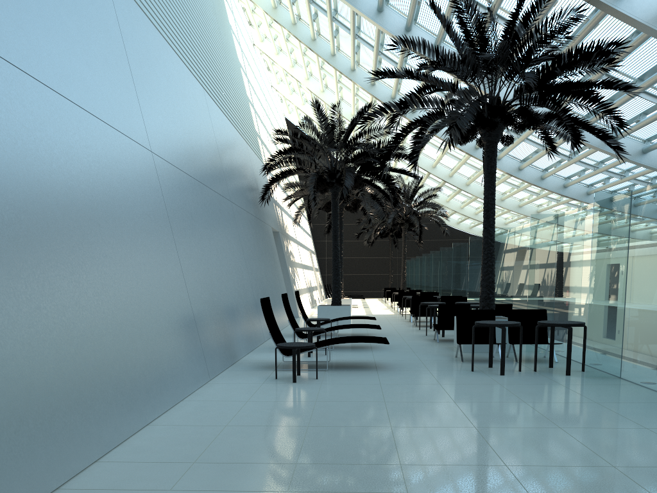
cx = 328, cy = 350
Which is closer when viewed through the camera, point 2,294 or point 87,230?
point 2,294

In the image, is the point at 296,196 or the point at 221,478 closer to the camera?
the point at 221,478

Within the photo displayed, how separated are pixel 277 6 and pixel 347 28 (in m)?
4.53

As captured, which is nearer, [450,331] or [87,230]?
[87,230]

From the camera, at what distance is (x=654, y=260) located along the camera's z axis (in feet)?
23.6

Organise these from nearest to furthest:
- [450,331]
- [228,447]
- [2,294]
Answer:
1. [2,294]
2. [228,447]
3. [450,331]

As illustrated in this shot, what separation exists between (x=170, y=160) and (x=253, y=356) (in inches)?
149

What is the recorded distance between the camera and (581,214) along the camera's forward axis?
949 centimetres

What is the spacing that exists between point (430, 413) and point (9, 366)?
4.05m

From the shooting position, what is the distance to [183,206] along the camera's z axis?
8694 millimetres

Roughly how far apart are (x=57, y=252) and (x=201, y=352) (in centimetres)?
348

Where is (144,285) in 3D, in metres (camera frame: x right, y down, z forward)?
(-2.10, -0.75, 6.39)

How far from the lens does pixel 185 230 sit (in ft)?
27.9

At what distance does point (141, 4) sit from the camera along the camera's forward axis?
29.1ft

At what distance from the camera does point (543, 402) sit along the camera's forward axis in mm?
6580

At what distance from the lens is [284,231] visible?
2279 centimetres

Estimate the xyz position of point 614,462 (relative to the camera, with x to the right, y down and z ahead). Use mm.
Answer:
(2259, 884, 4421)

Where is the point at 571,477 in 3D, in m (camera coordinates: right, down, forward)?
(1.77, 0.93, 4.09)

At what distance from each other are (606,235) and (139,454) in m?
6.82

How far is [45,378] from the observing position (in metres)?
4.08

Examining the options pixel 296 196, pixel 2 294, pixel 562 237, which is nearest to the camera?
pixel 2 294

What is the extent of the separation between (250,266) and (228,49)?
9.17m

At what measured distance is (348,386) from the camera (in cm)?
763
